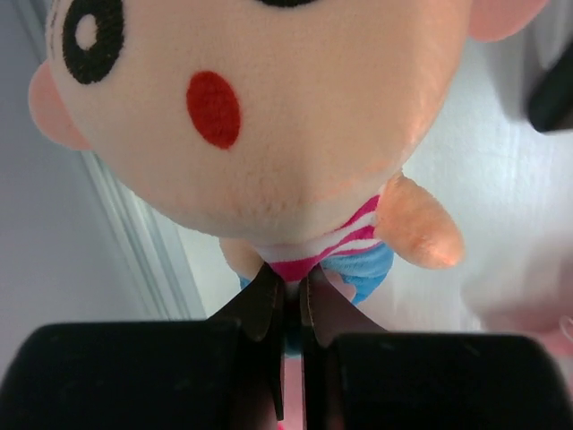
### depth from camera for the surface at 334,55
It's roughly 6.4 centimeters from the lens.

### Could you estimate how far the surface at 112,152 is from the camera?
About 7.4 centimeters from the camera.

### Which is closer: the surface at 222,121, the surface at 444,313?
It's the surface at 222,121.

